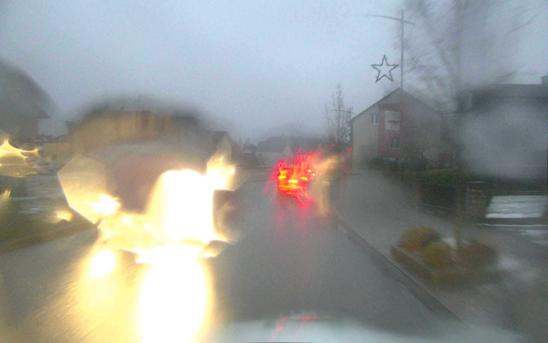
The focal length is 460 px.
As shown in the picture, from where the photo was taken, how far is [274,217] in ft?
45.9

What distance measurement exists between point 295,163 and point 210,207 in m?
13.3

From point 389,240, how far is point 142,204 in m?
5.44

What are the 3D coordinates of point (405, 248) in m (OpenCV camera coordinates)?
(2.23, 1.33, 8.08)

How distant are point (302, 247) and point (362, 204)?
1102 cm

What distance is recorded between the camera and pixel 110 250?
8207 millimetres

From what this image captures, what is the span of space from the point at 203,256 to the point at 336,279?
243cm

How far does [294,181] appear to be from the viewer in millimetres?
24963

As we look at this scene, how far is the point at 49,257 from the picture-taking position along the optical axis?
25.5 ft

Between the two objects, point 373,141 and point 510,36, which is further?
point 373,141

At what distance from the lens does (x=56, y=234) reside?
32.6 feet

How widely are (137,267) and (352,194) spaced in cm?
1912

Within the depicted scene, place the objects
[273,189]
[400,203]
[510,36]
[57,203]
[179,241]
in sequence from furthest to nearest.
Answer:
[273,189] > [400,203] > [57,203] > [179,241] > [510,36]

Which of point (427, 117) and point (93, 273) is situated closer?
point (93, 273)

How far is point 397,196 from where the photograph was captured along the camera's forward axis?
2286 centimetres

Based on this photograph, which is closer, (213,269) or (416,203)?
(213,269)

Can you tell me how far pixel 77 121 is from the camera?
22.6 meters

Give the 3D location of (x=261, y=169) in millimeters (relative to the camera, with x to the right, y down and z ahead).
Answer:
(-2131, 38, 57650)

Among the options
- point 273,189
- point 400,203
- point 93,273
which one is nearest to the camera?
point 93,273

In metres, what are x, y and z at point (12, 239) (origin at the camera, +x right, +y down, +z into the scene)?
(-5.17, 1.32, 8.97)

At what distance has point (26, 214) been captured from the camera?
39.2 ft

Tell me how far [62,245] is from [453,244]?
279 inches

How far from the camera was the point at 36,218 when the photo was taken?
1169 centimetres
